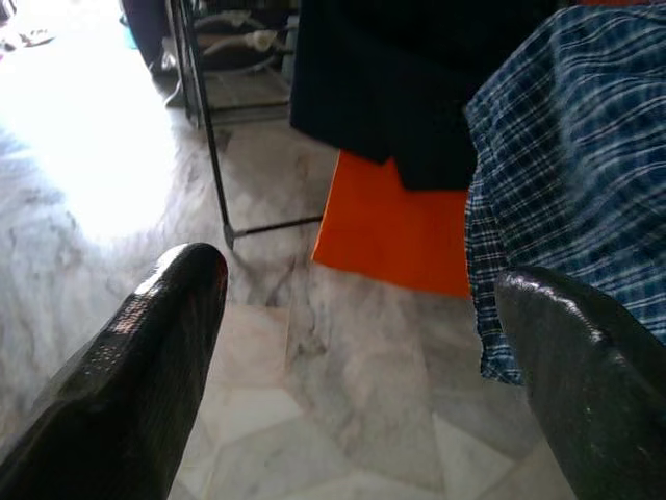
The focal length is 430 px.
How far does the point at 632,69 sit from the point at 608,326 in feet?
0.772

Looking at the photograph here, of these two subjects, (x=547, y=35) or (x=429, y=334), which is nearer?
(x=547, y=35)

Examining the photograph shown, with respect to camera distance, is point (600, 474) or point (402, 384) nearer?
point (600, 474)

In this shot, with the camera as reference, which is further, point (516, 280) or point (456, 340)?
point (456, 340)

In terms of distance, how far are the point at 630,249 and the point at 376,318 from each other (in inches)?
31.52

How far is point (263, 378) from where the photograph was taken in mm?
867

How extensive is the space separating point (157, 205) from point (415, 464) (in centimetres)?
98.0

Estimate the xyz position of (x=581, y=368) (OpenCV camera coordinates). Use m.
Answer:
(0.041, 0.020, 0.069)

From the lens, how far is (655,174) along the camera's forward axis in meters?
0.202

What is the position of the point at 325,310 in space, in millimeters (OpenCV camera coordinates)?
(-26, 150, 1008)

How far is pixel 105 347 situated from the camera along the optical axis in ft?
0.200

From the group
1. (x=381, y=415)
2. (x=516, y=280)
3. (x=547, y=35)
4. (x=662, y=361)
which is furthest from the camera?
(x=381, y=415)

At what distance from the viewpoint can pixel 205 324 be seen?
0.283 ft

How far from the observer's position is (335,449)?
0.782 meters

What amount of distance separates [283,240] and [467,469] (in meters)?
0.715

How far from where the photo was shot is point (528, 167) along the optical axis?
291 mm

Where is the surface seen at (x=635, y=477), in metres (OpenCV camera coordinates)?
(0.044, 0.033, 0.060)

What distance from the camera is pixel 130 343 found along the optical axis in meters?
0.062

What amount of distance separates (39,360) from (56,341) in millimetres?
50

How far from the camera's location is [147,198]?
1260 mm

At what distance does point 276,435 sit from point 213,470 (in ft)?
0.401

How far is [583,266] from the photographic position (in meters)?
0.262

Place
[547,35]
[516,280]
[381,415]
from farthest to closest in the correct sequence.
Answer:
1. [381,415]
2. [547,35]
3. [516,280]
